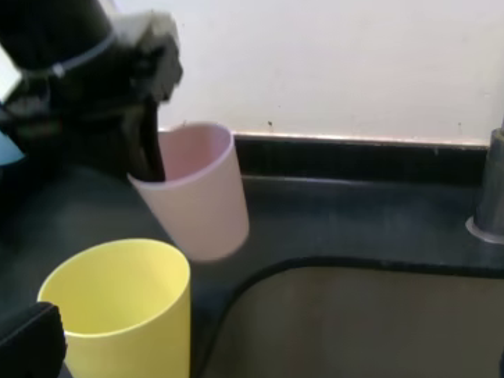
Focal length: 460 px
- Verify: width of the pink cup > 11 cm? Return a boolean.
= False
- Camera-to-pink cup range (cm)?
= 29.2
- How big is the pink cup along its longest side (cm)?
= 9.5
